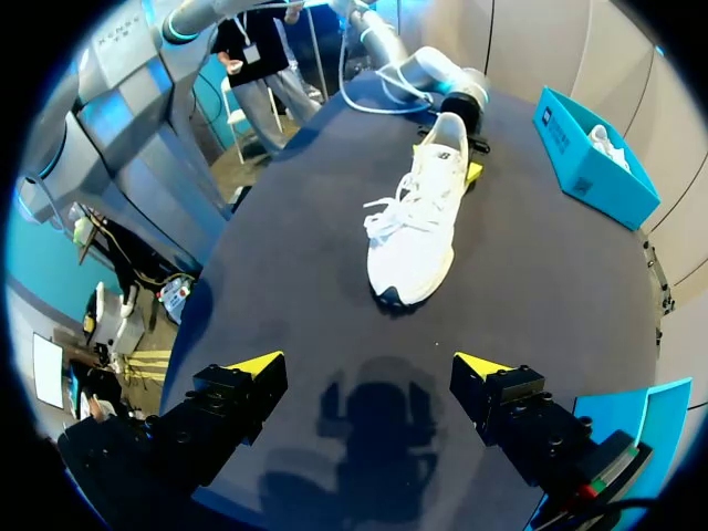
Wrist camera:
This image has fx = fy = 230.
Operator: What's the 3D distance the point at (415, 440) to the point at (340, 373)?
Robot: About 12.5cm.
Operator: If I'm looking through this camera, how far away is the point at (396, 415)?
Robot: Estimated at 23.4cm.
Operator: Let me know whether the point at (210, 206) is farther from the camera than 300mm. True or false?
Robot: true
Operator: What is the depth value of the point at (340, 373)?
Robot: 26.0cm, roughly.
